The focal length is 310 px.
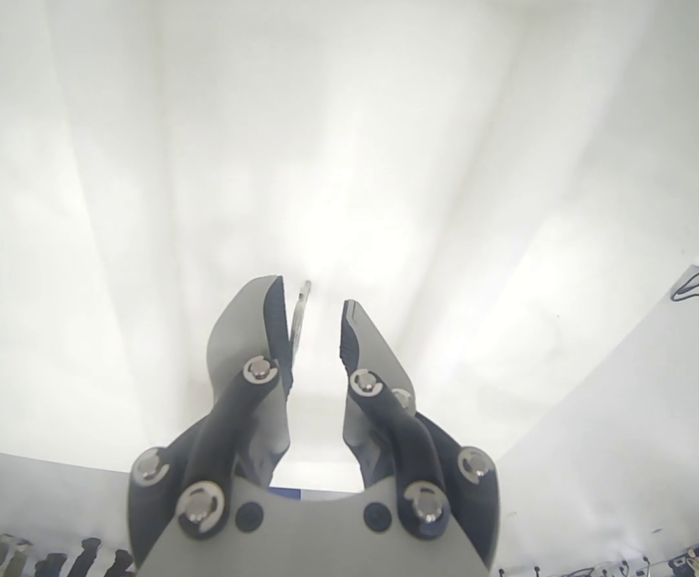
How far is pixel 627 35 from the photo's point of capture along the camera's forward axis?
0.388ft

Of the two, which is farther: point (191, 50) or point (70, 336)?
point (70, 336)

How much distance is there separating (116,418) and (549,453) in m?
2.39

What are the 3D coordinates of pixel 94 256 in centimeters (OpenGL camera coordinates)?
(-13.0, 1.7, -14.5)

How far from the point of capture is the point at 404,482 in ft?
0.21

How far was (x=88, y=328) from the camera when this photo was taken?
0.554ft

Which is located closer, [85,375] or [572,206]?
[572,206]

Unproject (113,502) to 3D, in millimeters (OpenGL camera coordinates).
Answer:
(-1395, -1272, -1594)

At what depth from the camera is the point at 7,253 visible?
0.449 ft

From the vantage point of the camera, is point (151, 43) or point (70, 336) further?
point (70, 336)

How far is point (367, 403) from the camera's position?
0.275ft

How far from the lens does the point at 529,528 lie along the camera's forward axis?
2690mm

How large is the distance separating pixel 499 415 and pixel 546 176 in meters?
0.19

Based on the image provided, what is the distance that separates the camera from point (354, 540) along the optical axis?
0.06 m

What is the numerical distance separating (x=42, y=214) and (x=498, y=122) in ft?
0.69

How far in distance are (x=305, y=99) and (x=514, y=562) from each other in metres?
4.83

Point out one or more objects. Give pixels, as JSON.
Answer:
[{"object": "key", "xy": [299, 314]}]

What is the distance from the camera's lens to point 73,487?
1495 mm
